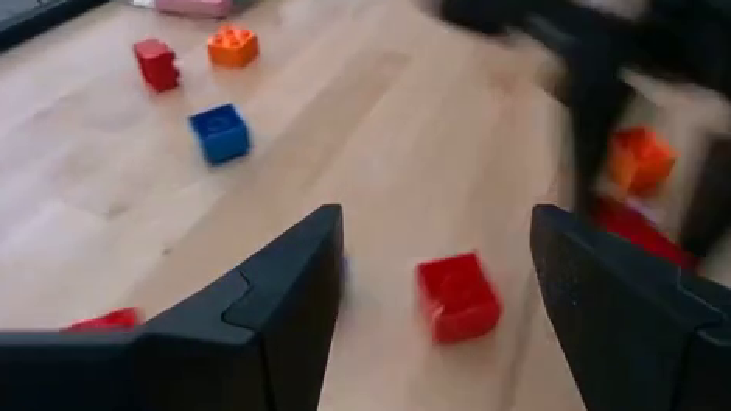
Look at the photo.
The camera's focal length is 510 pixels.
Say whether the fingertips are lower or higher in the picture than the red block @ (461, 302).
higher

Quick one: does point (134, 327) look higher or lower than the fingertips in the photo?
lower

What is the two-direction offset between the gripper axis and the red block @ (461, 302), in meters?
0.024 to the right, 0.092 down

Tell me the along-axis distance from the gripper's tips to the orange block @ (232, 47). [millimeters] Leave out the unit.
333

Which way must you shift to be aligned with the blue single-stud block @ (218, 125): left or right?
left

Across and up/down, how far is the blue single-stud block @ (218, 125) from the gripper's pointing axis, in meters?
0.125 to the left, 0.050 down

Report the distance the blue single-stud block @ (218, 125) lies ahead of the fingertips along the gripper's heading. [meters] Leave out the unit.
0.229

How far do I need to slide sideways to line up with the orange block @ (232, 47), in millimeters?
142 to the left

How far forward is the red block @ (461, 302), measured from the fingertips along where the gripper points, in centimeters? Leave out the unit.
9.6

